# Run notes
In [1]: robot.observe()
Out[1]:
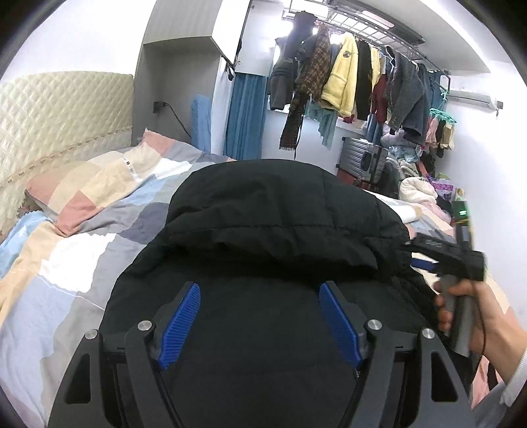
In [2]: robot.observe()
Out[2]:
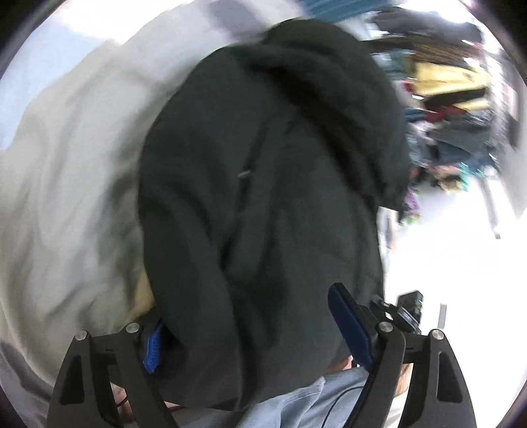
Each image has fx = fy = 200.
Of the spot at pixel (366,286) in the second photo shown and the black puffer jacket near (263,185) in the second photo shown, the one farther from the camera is the spot at pixel (366,286) in the second photo shown.
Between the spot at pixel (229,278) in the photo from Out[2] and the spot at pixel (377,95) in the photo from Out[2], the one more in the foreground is the spot at pixel (229,278) in the photo from Out[2].
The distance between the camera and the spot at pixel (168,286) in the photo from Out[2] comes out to 8.4 centimetres.
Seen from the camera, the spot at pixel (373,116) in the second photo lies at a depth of 23.3 centimetres.
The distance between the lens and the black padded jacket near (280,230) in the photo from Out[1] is 30.4 centimetres.
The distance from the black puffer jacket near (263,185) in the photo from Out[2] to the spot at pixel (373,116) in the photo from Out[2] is 22.4 centimetres.
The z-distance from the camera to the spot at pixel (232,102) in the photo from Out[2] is 14.5 centimetres.
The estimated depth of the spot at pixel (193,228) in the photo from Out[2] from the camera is 10.0 centimetres.
